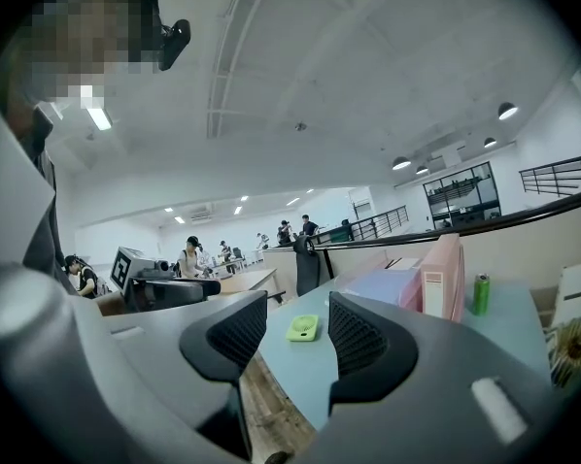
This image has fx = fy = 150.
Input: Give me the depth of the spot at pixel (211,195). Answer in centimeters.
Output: 236.7 centimeters.
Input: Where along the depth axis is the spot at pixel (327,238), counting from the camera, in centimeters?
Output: 354.3 centimeters.
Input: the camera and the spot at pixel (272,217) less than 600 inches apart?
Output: Yep.
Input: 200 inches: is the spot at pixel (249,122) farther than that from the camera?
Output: Nope.
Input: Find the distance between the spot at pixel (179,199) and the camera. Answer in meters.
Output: 2.096 meters.
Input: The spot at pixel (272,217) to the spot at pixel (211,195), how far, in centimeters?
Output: 417.0 centimeters.
